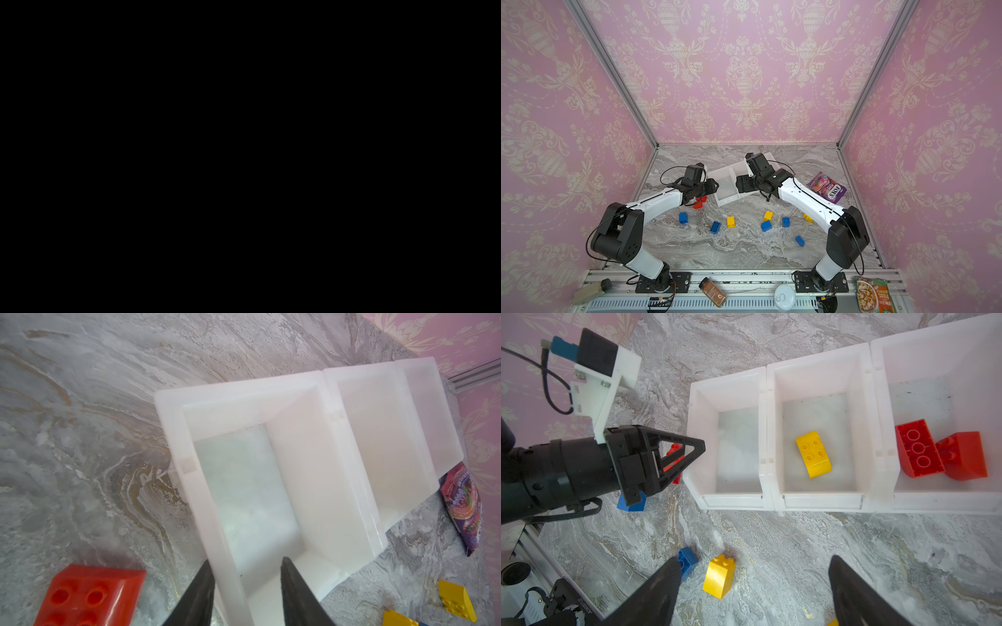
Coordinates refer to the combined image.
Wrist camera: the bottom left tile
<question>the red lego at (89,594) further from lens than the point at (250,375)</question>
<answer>no</answer>
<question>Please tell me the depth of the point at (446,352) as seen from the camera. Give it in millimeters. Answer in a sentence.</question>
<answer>The estimated depth of the point at (446,352) from the camera is 455 mm.</answer>
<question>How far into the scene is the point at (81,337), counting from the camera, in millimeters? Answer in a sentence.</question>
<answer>The distance between the lens and the point at (81,337) is 136 mm.</answer>
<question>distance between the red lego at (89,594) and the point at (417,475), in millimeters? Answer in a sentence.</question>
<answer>Measured in 3D, the distance from the red lego at (89,594) to the point at (417,475) is 298 mm.</answer>
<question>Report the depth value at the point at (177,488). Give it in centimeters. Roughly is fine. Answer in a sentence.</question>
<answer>Measured from the camera, the point at (177,488) is 15 cm away.</answer>
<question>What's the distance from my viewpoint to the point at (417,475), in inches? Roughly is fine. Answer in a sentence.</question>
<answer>In camera coordinates, the point at (417,475) has a depth of 7 in.</answer>
